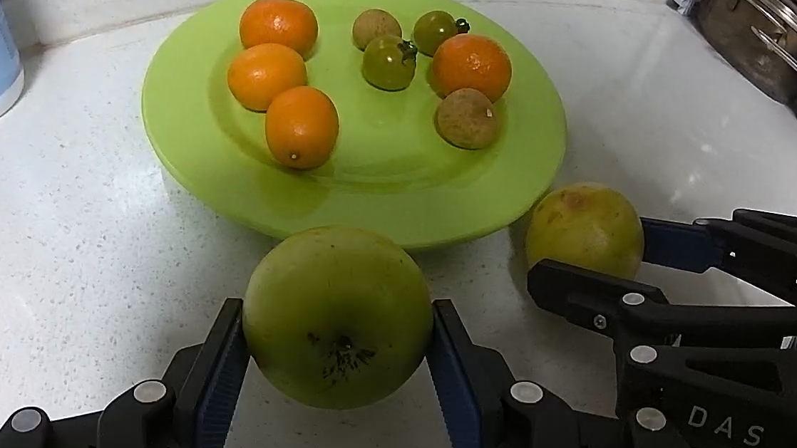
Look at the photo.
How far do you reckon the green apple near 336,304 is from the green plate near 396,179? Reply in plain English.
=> Measured in 3D, the distance from the green apple near 336,304 to the green plate near 396,179 is 10.4 cm.
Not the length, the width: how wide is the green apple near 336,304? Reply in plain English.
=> Side to side, the width of the green apple near 336,304 is about 4.6 cm.
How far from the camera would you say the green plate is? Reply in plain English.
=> From the look of it, the green plate is 19.2 cm from the camera.
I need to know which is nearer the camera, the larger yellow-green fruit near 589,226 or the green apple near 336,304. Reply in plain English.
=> Between the larger yellow-green fruit near 589,226 and the green apple near 336,304, the lens is nearest to the green apple.
